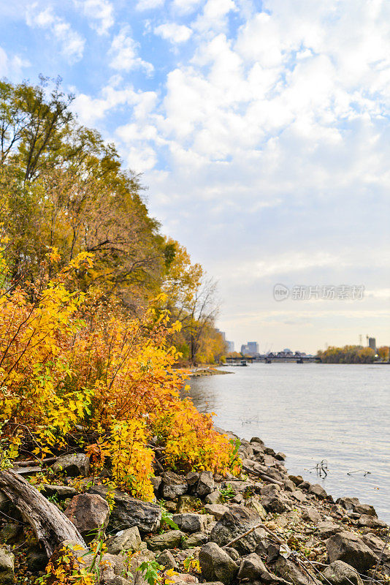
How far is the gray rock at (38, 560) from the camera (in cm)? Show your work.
Endpoints: (36, 549), (36, 572)
Actual size ≈ 22.6 cm
Apparent size = 572 − 549 = 23 px
Focal length ≈ 400 px
Distance = focal length × actual size ÷ apparent size = 400 × 22.6 ÷ 23 = 393.0 cm
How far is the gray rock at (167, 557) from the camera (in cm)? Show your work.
Endpoints: (156, 561), (175, 561)
Actual size ≈ 21.4 cm
Apparent size = 175 − 156 = 19 px
Distance = focal length × actual size ÷ apparent size = 400 × 21.4 ÷ 19 = 450.5 cm
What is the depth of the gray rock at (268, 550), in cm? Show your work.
Endpoints: (259, 542), (276, 558)
Actual size ≈ 27.6 cm
Apparent size = √((276 − 259)² + (558 − 542)²) = 23 px
Distance = focal length × actual size ÷ apparent size = 400 × 27.6 ÷ 23 = 480.0 cm
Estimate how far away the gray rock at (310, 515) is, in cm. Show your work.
Endpoints: (301, 516), (321, 516)
Actual size ≈ 33.5 cm
Apparent size = 321 − 301 = 20 px
Distance = focal length × actual size ÷ apparent size = 400 × 33.5 ÷ 20 = 670.0 cm
